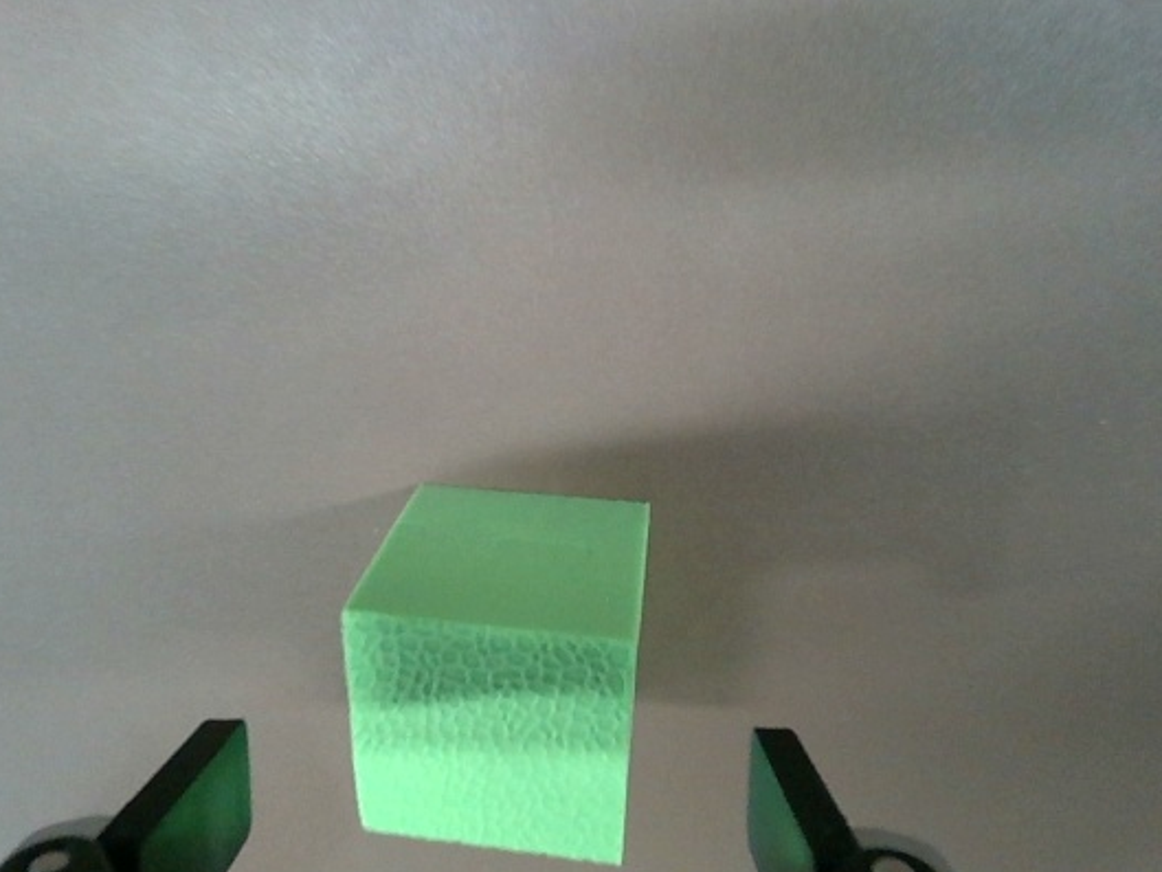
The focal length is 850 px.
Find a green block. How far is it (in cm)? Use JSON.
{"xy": [490, 620], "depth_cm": 16.6}
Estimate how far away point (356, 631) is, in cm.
16.8
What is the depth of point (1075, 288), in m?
0.18
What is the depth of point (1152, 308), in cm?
18.4
